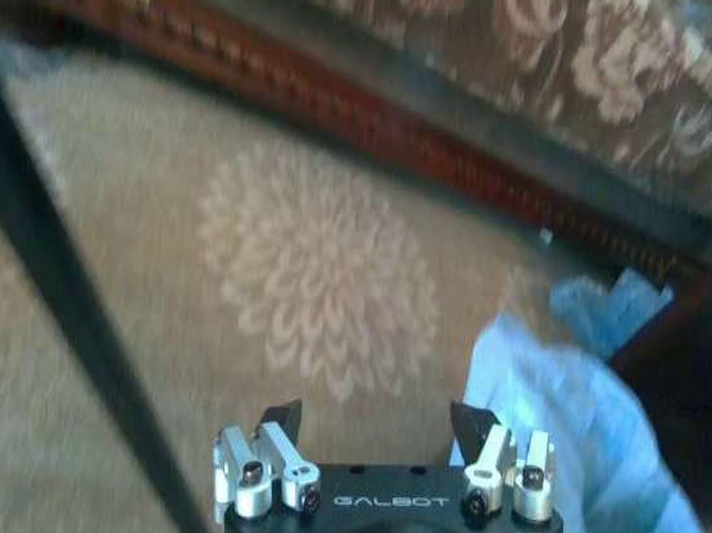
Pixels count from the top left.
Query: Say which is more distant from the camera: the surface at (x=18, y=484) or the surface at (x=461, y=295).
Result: surface at (x=461, y=295)
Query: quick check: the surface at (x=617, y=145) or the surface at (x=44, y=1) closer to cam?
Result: surface at (x=44, y=1)
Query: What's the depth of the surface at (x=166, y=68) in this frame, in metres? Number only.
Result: 0.791
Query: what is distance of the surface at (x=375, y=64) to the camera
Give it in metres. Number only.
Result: 0.727
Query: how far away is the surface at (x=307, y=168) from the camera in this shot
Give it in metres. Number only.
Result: 0.835
